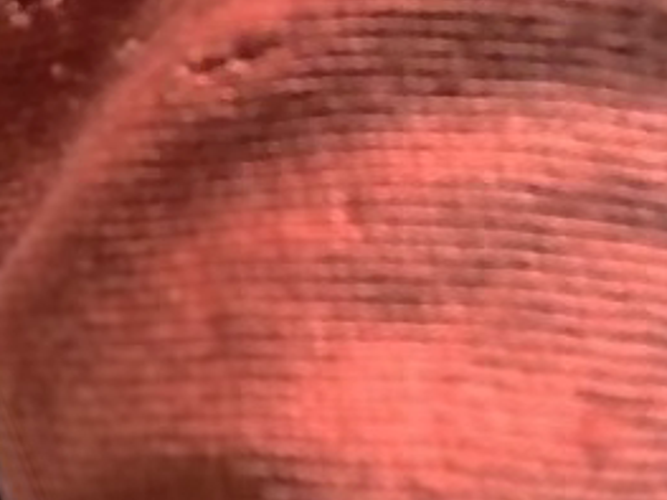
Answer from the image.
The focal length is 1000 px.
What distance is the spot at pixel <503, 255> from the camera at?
Approx. 2.3 in
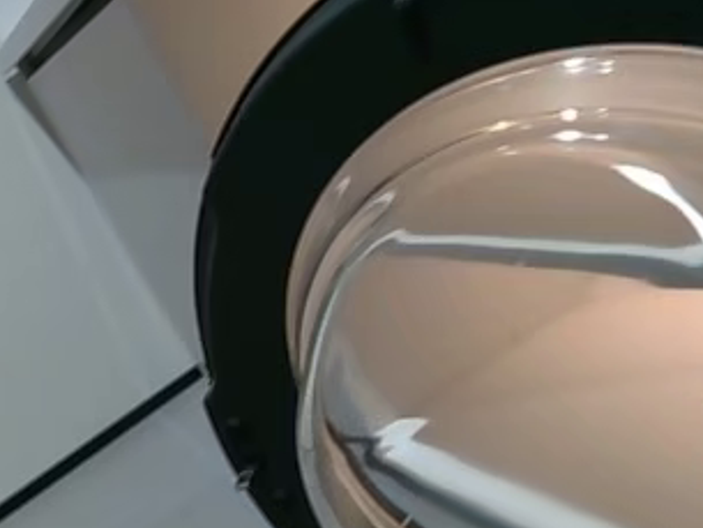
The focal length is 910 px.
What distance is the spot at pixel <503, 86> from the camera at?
Approx. 13.7 in
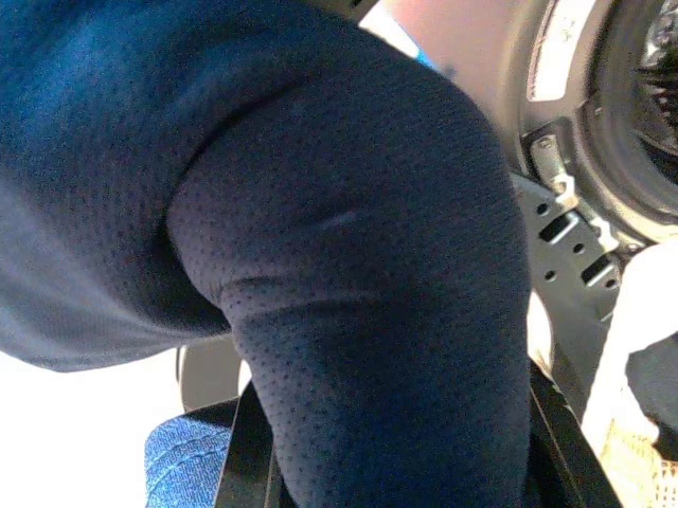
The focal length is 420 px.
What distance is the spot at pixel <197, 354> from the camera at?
Approx. 13.7 in
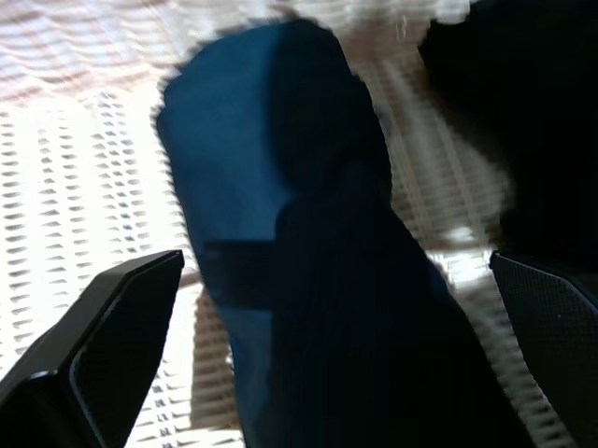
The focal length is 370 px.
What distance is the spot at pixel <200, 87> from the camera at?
Approx. 4.7 in
